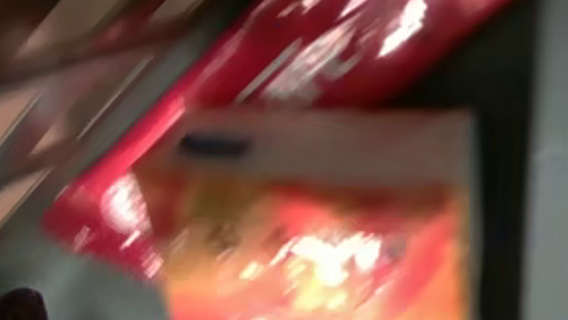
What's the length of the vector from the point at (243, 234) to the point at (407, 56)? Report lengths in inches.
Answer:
Around 1.5in
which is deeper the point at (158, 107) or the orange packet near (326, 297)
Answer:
The point at (158, 107)
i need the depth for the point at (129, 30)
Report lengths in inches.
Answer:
Around 3.4in
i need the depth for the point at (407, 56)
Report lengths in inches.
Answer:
Around 4.0in
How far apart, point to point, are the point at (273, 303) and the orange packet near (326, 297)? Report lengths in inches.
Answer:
Around 0.4in
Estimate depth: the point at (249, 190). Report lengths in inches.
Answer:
Around 3.7in
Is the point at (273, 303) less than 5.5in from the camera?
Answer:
Yep
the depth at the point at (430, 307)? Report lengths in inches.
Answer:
Around 3.7in
